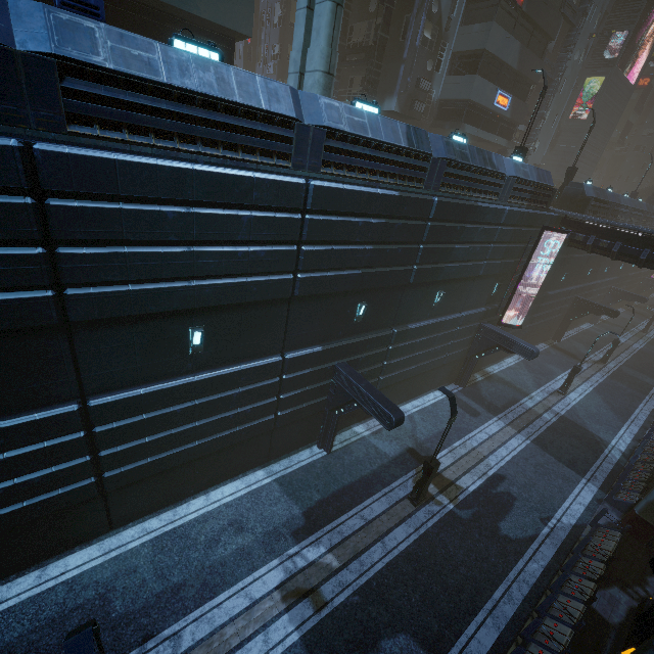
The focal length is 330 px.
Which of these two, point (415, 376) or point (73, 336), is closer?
point (73, 336)

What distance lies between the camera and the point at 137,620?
9.42 metres

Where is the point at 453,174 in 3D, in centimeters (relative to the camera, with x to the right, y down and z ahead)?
(530, -641, 1373)

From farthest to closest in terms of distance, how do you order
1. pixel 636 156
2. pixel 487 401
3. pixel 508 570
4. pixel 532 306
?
pixel 636 156 > pixel 532 306 > pixel 487 401 > pixel 508 570

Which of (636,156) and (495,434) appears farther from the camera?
(636,156)

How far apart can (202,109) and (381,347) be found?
11.6 m

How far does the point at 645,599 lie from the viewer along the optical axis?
11.9m

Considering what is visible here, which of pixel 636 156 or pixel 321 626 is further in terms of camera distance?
pixel 636 156

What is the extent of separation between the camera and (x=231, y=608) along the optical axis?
32.9 feet

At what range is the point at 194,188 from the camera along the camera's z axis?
25.0 feet

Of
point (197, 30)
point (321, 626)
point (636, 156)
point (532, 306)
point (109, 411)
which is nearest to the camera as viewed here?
point (109, 411)

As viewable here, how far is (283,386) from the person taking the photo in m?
12.7

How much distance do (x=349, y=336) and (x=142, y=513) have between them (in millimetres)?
10175

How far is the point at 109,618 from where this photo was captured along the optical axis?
30.7ft

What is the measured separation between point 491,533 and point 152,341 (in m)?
15.0

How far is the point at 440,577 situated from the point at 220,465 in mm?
9185

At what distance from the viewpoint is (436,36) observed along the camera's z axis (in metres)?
22.2

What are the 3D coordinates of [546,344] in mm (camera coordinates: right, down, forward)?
(21764, 1776, 32469)

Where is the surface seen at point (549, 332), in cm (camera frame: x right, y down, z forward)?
(2245, 57, 3303)

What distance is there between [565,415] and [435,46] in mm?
26764

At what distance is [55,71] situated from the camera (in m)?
5.80

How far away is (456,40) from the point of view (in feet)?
80.7

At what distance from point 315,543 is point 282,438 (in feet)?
13.8
